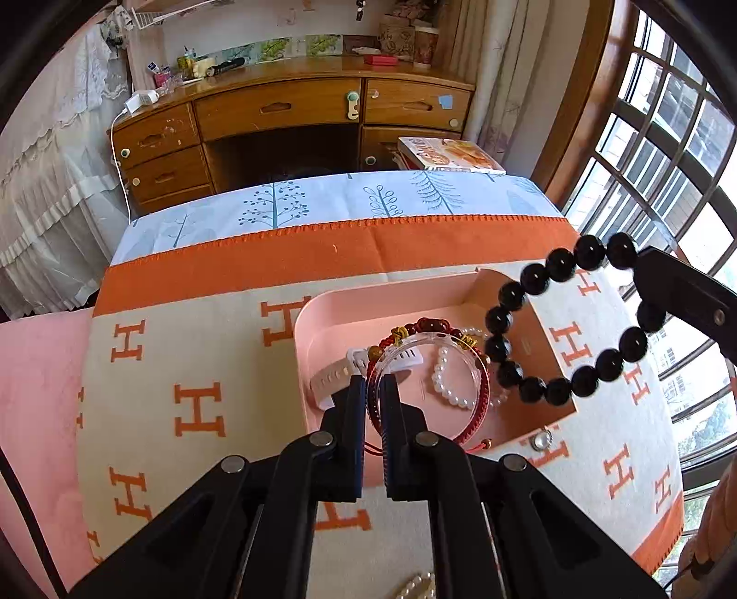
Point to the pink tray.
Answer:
[323,314]

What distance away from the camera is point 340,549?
5.59 inches

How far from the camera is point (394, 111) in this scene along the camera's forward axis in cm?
69.2

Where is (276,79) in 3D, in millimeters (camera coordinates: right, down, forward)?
(-247, -640, 550)

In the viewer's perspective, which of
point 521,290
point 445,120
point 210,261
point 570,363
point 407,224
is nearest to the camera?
point 521,290

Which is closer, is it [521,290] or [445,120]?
[521,290]

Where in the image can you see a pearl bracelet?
[449,383]

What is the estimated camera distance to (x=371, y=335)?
0.228 m

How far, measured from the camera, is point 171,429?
17.3 centimetres

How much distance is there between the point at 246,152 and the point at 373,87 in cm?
49.9

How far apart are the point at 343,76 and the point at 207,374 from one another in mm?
799

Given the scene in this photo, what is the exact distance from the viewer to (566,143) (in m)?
0.524

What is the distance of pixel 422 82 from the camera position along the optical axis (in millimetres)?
609

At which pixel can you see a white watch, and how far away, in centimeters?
[336,376], 15.8 centimeters

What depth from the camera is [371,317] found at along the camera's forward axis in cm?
23.3

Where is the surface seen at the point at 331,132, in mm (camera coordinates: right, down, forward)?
(-113, -586, 780)

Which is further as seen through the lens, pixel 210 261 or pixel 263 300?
pixel 210 261

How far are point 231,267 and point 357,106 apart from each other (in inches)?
27.47

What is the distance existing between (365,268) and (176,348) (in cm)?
19.2

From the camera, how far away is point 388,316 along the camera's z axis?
0.777 feet

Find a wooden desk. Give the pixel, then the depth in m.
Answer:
(286, 120), 0.671 m
